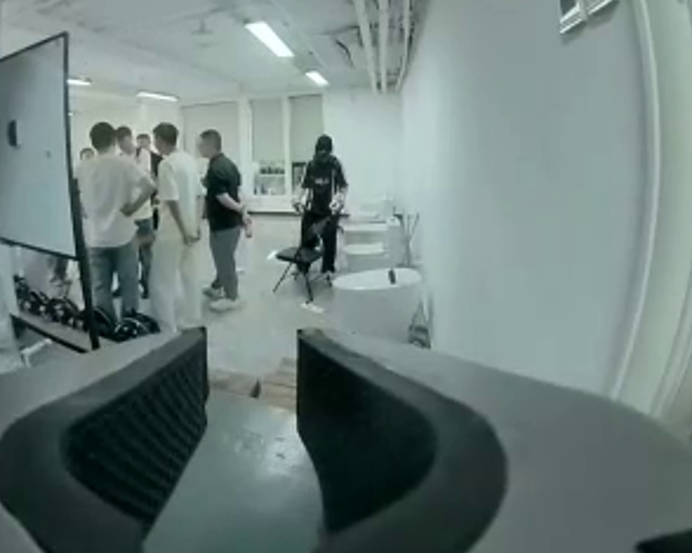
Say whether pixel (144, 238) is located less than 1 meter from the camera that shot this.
Nope

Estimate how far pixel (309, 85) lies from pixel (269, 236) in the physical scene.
2.20 meters

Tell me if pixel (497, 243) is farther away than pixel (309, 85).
Nope

